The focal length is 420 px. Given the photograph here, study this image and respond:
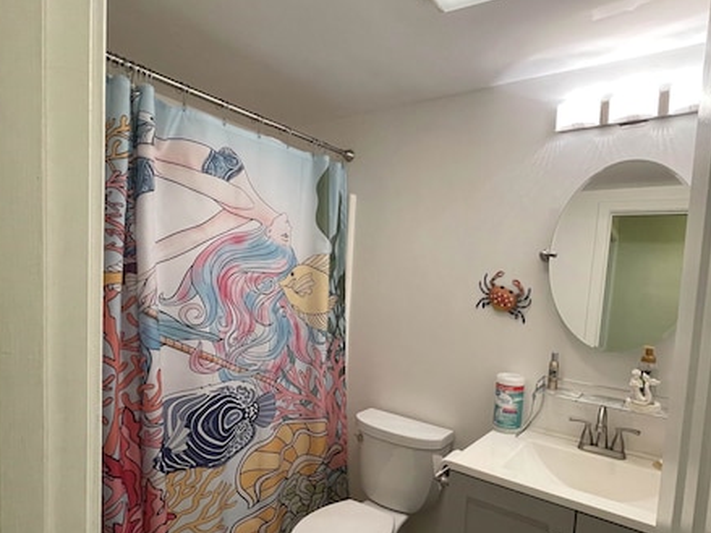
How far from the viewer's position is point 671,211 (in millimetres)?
1310

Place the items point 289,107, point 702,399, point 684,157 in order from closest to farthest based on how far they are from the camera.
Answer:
point 702,399 → point 684,157 → point 289,107

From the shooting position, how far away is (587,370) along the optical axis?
1.44 m

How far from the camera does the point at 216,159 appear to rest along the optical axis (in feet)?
5.48

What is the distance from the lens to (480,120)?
178cm

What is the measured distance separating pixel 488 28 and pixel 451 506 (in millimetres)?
1555

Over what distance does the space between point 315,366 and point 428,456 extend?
672 mm

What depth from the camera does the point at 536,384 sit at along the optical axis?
61.1 inches

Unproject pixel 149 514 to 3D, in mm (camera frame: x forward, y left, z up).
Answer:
(1415, 666, -827)

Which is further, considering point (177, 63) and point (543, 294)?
point (177, 63)

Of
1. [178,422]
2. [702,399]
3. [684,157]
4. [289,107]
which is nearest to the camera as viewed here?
[702,399]

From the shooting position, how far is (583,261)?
1.48 metres

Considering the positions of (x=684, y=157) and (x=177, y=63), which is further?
(x=177, y=63)

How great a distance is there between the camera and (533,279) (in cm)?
160

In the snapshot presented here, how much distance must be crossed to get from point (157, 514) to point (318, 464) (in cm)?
76

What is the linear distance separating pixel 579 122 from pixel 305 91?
1181mm

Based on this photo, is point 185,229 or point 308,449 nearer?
point 185,229

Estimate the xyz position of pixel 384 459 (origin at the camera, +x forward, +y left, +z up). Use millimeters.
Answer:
(1748, -136, -851)

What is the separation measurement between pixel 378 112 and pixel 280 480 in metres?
1.78

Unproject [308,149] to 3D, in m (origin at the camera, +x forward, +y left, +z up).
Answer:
(2.37, 0.23, 0.61)

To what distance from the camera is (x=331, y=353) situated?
2.07 m

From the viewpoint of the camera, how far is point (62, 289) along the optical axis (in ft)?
1.57

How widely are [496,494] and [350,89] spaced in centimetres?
170
